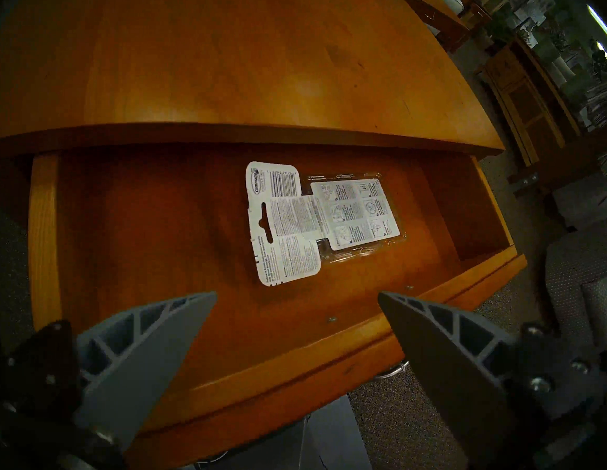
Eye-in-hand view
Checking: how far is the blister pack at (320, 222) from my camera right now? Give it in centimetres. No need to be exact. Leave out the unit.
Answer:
23
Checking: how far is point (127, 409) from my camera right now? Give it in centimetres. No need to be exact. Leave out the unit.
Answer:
6
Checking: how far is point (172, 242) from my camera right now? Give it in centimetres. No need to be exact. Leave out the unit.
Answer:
19
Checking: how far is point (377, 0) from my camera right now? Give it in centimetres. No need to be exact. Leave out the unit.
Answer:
31
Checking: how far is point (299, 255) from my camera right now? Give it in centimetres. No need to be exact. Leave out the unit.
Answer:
21
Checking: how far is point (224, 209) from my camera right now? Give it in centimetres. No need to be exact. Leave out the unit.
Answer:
22
